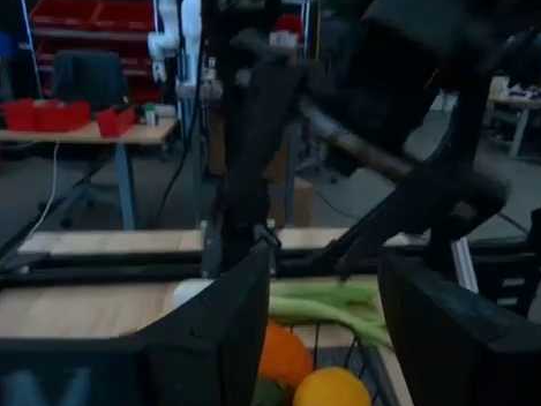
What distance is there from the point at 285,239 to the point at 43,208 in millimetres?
2761

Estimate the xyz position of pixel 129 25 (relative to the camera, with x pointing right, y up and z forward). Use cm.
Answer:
(-144.5, 182.6, 394.7)

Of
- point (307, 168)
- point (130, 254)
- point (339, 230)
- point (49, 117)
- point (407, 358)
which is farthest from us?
point (307, 168)

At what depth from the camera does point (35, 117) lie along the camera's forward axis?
186.5 cm

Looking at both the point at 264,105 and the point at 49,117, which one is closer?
the point at 264,105

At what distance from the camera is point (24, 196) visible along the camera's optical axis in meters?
3.104

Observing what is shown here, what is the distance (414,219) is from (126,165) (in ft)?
7.457

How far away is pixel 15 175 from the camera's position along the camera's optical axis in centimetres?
353.9

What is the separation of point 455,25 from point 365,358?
41.2 cm

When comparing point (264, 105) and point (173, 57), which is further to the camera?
point (173, 57)

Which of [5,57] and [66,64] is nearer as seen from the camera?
[66,64]

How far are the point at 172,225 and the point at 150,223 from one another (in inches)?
6.05

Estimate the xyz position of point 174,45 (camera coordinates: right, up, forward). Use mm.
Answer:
(-547, 906, 2189)

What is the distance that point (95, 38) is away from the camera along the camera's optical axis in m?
3.894

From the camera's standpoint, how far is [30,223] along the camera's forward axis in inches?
105.61

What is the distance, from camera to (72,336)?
50.5 centimetres

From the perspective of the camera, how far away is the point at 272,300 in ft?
1.779

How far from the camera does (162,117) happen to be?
89.86 inches

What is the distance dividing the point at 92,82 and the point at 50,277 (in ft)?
8.419

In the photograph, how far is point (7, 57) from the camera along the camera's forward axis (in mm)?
3932

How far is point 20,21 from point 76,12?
59.1cm

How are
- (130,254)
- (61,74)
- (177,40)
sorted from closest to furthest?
(130,254) → (177,40) → (61,74)

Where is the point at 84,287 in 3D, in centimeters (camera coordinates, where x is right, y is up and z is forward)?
(-29.0, -13.3, 60.4)
